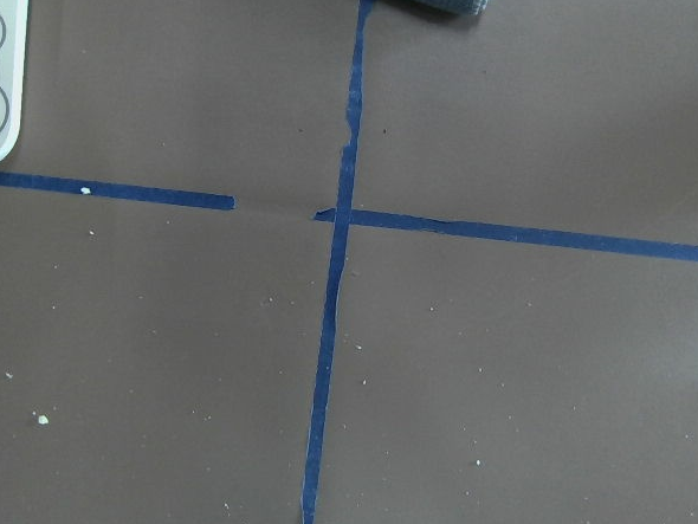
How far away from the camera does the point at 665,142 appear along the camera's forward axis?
34.3 centimetres

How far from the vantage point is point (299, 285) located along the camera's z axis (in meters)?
0.359

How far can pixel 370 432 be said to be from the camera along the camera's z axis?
36.0cm

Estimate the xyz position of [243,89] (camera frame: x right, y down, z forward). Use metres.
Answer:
(-0.069, -0.112, 0.355)

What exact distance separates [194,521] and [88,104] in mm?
286

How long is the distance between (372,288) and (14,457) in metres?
0.269

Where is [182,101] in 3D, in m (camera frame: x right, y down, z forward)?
(-0.108, -0.105, 0.358)

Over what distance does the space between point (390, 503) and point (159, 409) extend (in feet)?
0.544

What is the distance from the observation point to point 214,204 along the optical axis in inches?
14.15

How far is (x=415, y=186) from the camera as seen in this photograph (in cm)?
35.2

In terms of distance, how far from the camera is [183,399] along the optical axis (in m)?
0.366

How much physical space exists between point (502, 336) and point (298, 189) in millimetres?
163

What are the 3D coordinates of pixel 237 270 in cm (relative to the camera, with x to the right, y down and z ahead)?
(-7.3, 0.5, 36.0)

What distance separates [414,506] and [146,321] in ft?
0.708

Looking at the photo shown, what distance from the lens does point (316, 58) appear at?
0.352 metres

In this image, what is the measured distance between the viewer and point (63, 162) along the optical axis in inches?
14.31

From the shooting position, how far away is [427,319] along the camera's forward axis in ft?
1.166

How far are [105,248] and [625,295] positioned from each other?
33.9 cm
